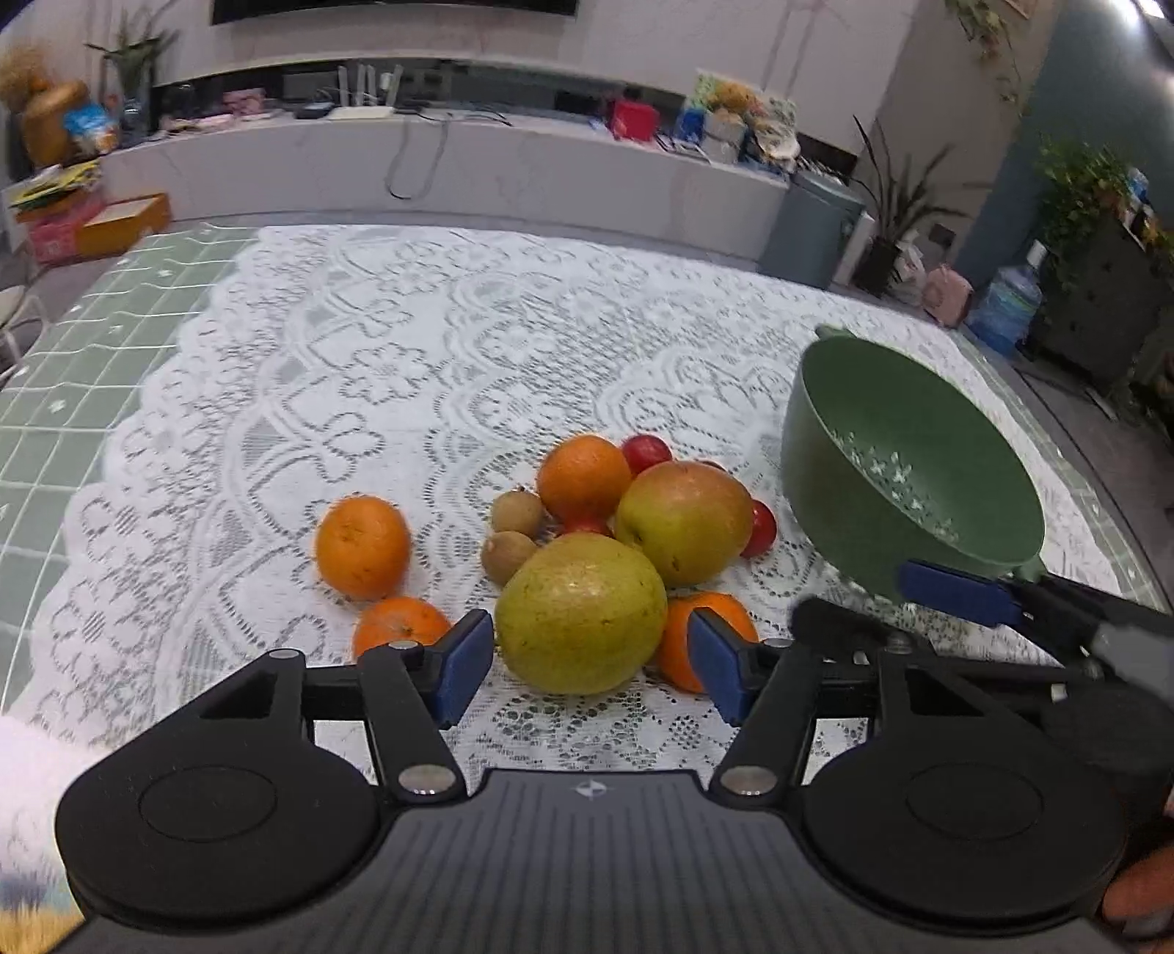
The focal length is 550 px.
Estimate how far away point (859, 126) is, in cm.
158.7
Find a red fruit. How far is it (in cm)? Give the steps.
Location: (764, 531)
Edge pixels: (756, 557), (767, 507)
Size in pixels = √((767 − 756)² + (557 − 507)²) = 51 px
True size ≈ 2.9 cm
Depth = focal length × true size / size in pixels = 550 × 2.9 / 51 = 31.3 cm
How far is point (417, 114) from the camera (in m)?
1.342
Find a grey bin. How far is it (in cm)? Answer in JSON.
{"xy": [817, 220], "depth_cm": 145.2}
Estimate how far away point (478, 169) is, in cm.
144.5
